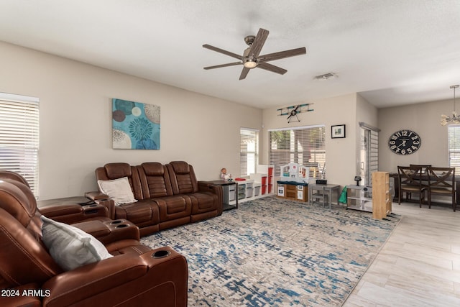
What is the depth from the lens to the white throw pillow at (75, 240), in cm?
115.8
